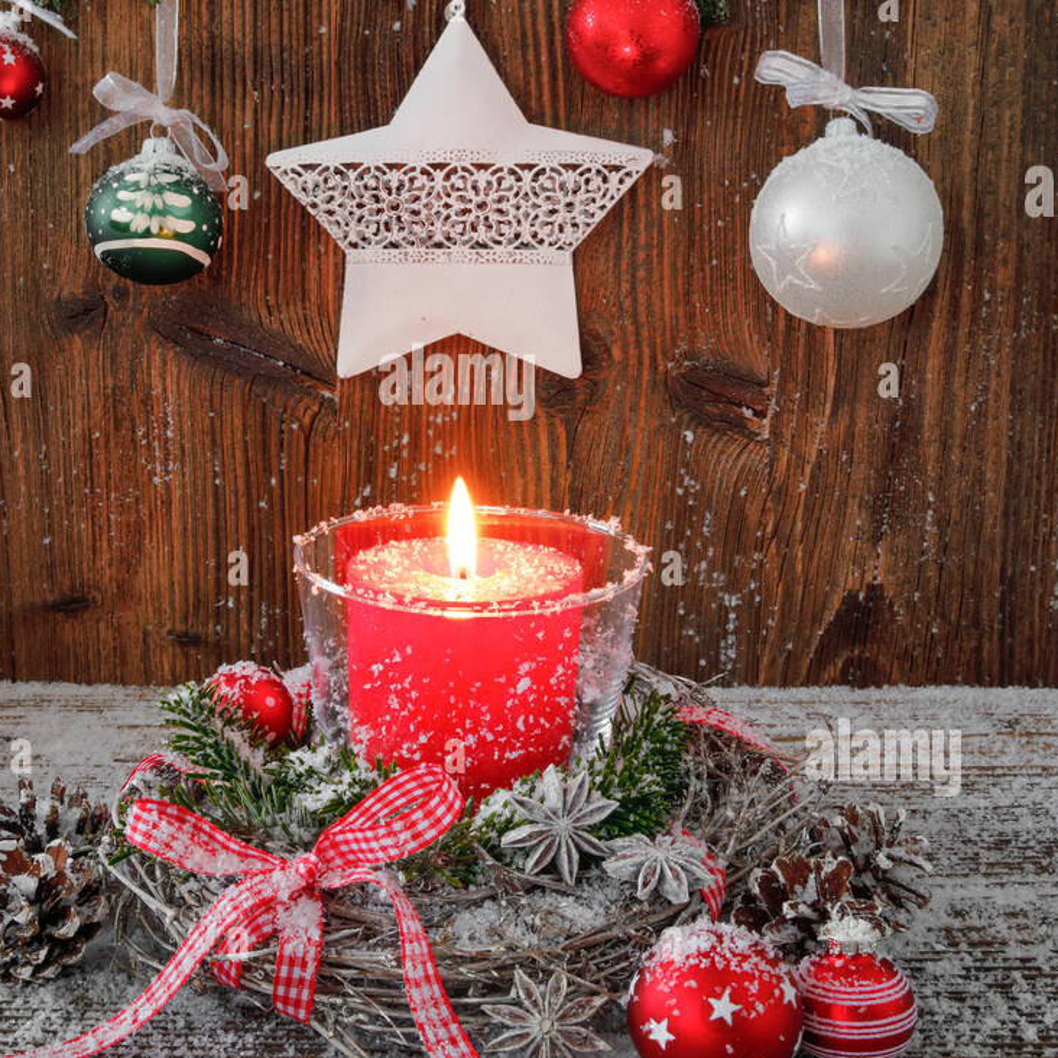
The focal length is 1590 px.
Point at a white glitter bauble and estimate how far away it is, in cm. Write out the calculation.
Pixel: (846, 229)
Opposite edges: (818, 324), (872, 136)
Size in pixels = √((872 − 818)² + (324 − 136)²) = 196 px
Real size ≈ 6.9 cm
Depth = focal length × real size / size in pixels = 1590 × 6.9 / 196 = 56.0 cm
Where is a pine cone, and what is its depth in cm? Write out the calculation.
Pixel: (35, 883)
Opposite edges: (9, 979), (58, 779)
Size in pixels = √((58 − 9)² + (979 − 779)²) = 206 px
Real size ≈ 5.3 cm
Depth = focal length × real size / size in pixels = 1590 × 5.3 / 206 = 40.9 cm
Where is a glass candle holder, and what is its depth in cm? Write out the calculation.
Pixel: (469, 635)
Opposite edges: (308, 635), (629, 639)
Size in pixels = √((629 − 308)² + (639 − 635)²) = 321 px
Real size ≈ 8.8 cm
Depth = focal length × real size / size in pixels = 1590 × 8.8 / 321 = 43.6 cm
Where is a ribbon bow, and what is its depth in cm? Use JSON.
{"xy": [301, 934], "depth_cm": 39.0}
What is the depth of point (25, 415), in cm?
65.7
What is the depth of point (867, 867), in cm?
41.0
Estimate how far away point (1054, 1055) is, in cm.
38.1
